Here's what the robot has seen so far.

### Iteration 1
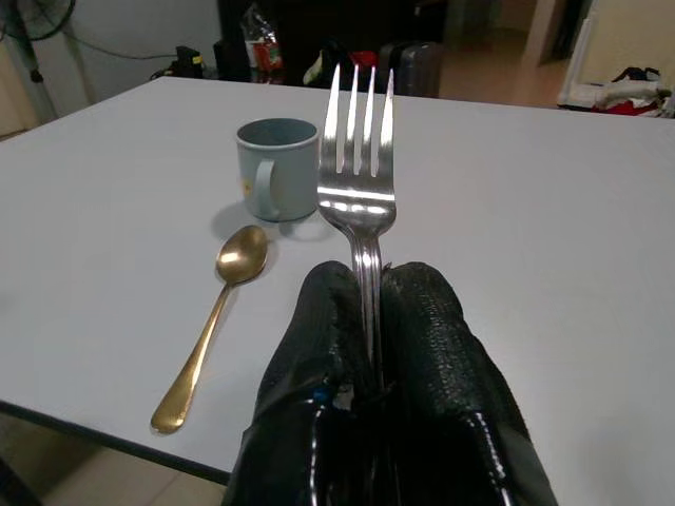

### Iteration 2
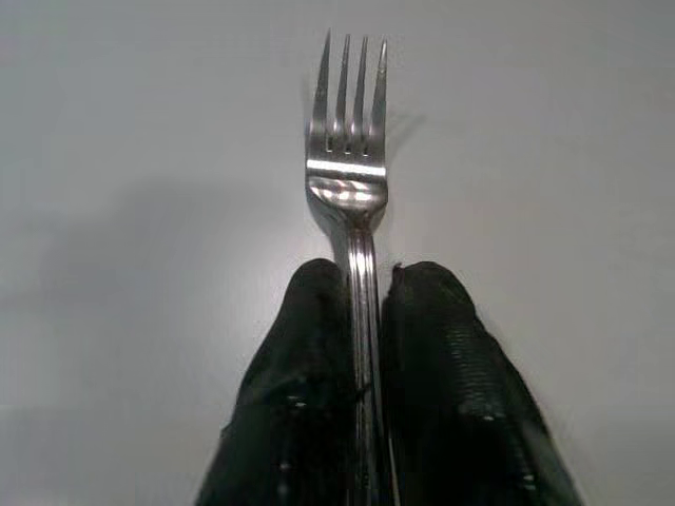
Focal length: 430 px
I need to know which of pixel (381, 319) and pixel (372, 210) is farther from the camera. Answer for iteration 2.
pixel (372, 210)
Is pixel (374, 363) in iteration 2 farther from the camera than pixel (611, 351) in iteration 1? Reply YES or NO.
NO
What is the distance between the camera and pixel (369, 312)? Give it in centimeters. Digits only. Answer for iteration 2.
9.6
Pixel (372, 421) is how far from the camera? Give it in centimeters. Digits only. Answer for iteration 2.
8.1
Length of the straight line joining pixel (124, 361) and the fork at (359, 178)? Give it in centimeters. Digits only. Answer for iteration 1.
22.5
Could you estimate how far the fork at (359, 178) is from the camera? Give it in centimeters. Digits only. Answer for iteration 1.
12.7
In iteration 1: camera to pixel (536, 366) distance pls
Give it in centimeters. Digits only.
27.2
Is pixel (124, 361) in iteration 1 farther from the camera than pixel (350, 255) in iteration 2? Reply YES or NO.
YES
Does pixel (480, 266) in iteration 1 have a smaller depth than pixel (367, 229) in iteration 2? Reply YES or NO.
NO
